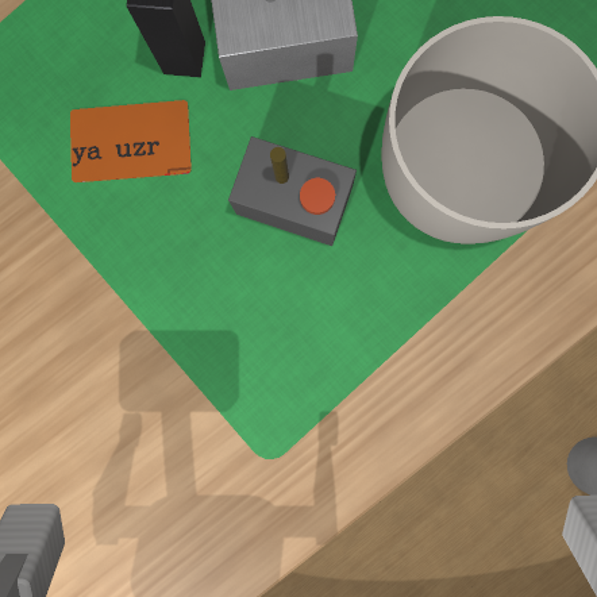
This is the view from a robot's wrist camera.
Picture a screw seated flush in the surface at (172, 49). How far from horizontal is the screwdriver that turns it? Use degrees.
0 deg
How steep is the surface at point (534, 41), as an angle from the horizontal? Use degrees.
90 deg
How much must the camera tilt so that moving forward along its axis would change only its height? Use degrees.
4 deg
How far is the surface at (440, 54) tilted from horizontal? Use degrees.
89 deg
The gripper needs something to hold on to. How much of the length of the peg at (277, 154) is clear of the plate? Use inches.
2in
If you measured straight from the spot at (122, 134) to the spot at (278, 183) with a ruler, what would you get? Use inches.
5in
